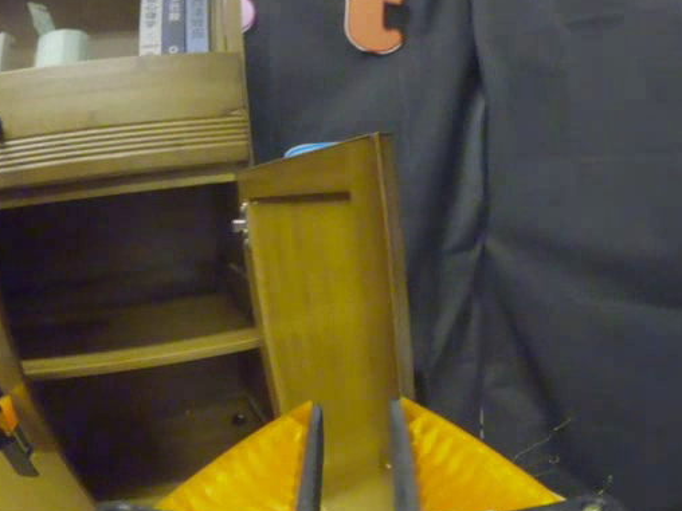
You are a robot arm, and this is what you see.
Could you estimate how far the wooden shoe cabinet near (35, 136) is from the camera? I need it in cm.
36.2 cm

Is point (117, 386) located more distant from the camera compared to point (474, 211)?
No

Work out how far point (506, 187) is from the camera's viewpoint. I need it in cm.
105.5 cm

depth of point (318, 0)
I need it in cm.
107.0 cm

How far does the camera sit from point (353, 40)? I need it in cm.
110.0 cm

How much is the distance from point (506, 187) to the wooden shoe cabinet near (35, 136)? I need it in cm.
102.9 cm

Report the depth value at point (208, 225). I need it in cm.
80.2 cm

depth from camera for point (641, 429)
I need it in cm.
71.2 cm

